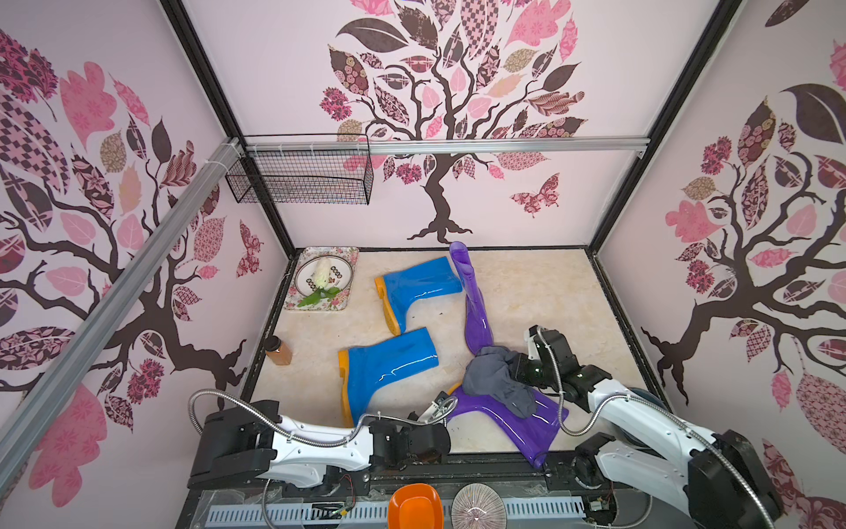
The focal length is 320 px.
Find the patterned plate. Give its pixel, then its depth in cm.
(340, 273), 114.2 cm
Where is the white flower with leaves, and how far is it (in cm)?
(322, 268), 110.8 cm
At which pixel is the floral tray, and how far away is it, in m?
(296, 297), 1.086 m
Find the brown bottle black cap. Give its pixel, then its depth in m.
(279, 352), 0.876 m
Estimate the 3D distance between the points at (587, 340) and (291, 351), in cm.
90.3
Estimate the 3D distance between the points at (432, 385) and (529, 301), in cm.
43.7
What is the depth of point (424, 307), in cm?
106.8
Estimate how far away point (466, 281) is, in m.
0.836
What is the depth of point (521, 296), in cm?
109.3
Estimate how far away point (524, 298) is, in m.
1.091
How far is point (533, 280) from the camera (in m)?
1.143
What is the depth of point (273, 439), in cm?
44.6
